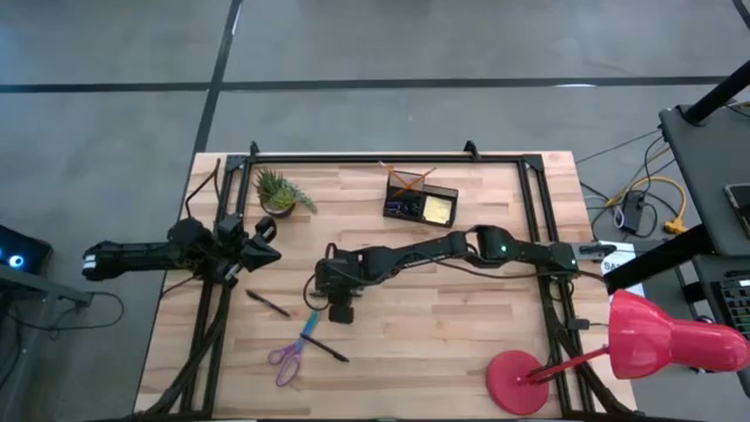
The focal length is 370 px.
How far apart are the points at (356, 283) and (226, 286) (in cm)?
26.7
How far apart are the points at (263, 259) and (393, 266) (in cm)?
27.7
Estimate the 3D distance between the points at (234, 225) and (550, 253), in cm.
71.3
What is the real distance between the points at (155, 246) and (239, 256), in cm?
23.1
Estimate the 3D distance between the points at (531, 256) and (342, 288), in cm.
44.3
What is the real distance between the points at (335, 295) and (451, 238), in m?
0.36
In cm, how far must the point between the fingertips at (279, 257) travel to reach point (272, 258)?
1.5
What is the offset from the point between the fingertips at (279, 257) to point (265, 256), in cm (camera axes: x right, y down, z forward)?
-2.9, -0.3, -0.4
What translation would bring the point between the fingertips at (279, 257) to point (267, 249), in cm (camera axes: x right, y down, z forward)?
-2.8, -1.6, 1.1
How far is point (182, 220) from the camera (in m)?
0.78
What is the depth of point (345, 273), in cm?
83.2
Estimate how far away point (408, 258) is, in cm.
78.2
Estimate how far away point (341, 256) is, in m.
0.97
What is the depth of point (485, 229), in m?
0.79
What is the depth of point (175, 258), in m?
0.84
